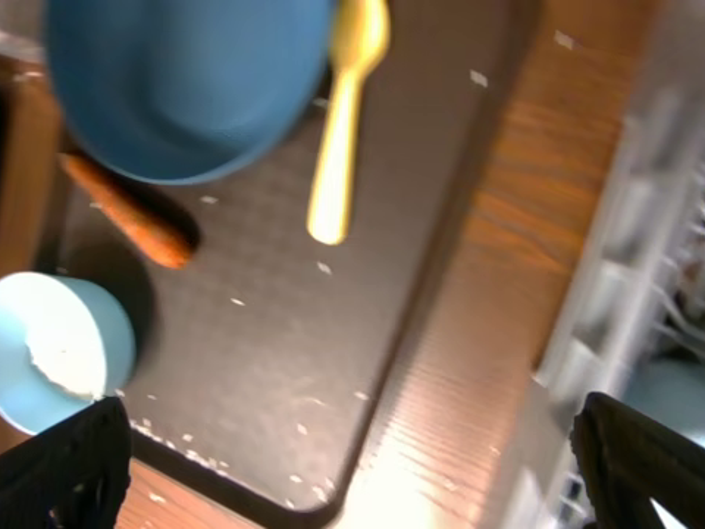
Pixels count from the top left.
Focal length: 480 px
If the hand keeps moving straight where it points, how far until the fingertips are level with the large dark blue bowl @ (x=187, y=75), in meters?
~0.288 meters
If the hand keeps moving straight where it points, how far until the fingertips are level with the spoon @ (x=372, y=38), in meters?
~0.252 meters
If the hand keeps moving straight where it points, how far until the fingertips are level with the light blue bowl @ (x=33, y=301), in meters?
~0.239 meters
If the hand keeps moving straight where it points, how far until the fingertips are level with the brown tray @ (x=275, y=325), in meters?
~0.214 meters
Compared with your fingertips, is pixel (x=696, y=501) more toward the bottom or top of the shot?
bottom
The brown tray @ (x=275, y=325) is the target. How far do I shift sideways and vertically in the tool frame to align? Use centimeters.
left by 4.9 centimeters; down by 10.8 centimeters
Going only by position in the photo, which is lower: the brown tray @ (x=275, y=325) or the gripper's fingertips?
the gripper's fingertips
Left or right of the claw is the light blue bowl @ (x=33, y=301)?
left
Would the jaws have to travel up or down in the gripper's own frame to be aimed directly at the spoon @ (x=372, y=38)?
up
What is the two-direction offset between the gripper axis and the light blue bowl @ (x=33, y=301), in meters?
left by 0.236 meters; down by 0.105 meters
